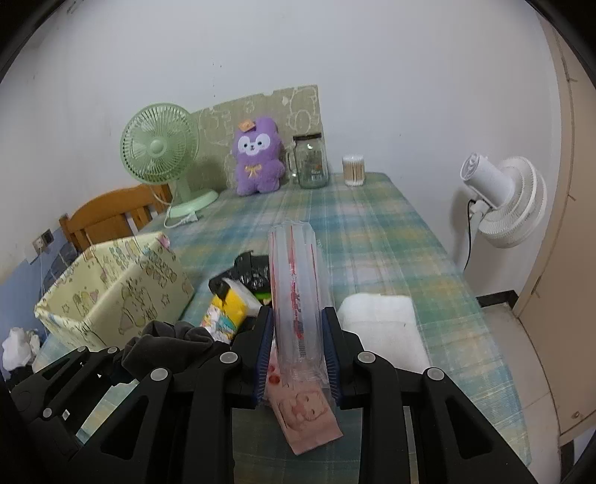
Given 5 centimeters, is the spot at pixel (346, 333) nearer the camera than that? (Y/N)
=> N
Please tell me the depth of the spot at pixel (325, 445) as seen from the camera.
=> 12.2 centimeters
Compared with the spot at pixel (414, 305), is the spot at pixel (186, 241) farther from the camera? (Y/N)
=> Y
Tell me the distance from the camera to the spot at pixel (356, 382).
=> 7.0 centimeters
